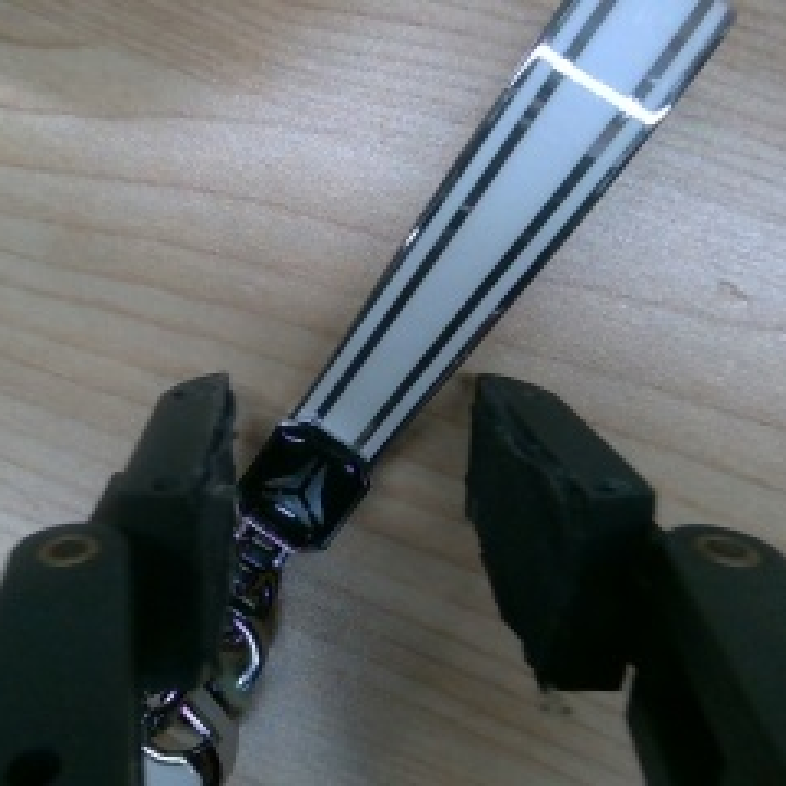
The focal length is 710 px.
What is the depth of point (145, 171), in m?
0.11
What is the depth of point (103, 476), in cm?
11.7
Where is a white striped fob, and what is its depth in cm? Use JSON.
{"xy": [617, 57], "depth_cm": 8.0}
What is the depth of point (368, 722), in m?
0.12
